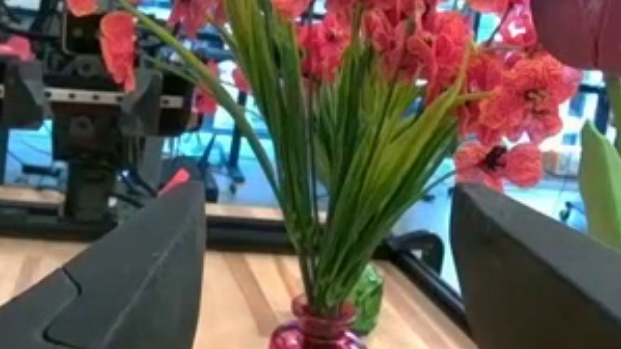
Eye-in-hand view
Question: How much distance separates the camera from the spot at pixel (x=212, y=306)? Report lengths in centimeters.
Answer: About 64.2 centimeters.

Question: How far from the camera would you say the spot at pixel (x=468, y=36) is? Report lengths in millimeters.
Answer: About 297 millimeters.

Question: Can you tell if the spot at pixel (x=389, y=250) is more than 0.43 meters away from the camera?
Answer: Yes.

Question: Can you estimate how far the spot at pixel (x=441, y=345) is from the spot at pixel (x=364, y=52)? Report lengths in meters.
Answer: About 0.393 meters.

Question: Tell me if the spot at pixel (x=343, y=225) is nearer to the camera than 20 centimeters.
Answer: No.

